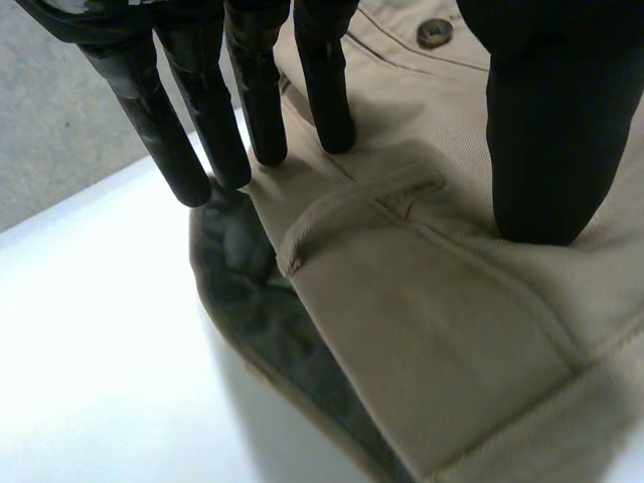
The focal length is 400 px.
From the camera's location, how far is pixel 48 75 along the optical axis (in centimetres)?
60.5

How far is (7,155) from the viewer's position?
61.5 centimetres

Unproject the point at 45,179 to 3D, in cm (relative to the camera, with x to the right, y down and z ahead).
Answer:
(-45.8, -10.8, 64.7)

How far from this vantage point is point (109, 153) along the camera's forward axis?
67.5 cm

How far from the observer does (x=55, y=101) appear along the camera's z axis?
61.9cm

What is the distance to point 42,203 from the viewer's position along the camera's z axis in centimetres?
65.6

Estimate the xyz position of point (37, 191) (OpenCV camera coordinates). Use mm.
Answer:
(-472, -88, 648)

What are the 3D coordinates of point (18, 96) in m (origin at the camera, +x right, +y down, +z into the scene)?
(-0.464, -0.227, 0.597)

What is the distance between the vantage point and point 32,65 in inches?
23.33

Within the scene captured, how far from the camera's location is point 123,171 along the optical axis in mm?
671

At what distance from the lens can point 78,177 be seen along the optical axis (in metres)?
0.667

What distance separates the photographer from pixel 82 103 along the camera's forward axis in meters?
0.634
